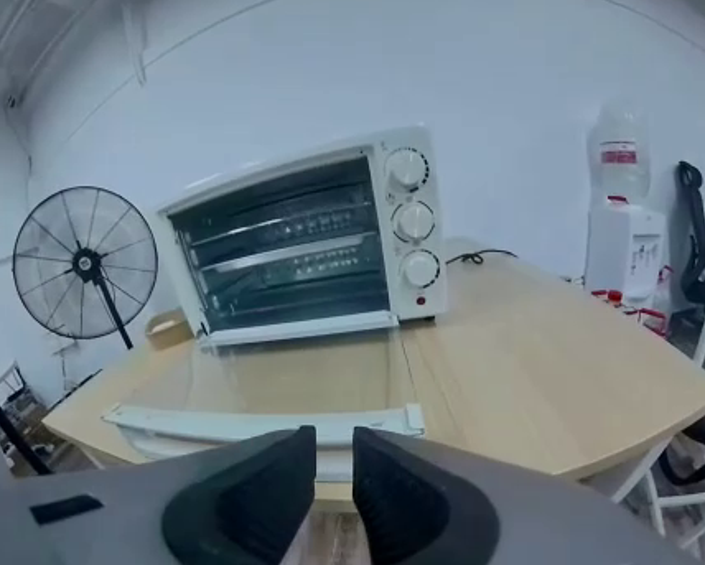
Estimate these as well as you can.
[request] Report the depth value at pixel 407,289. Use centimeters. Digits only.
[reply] 33.8
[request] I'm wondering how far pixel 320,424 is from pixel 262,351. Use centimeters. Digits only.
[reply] 26.0
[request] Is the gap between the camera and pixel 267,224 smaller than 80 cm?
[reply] yep
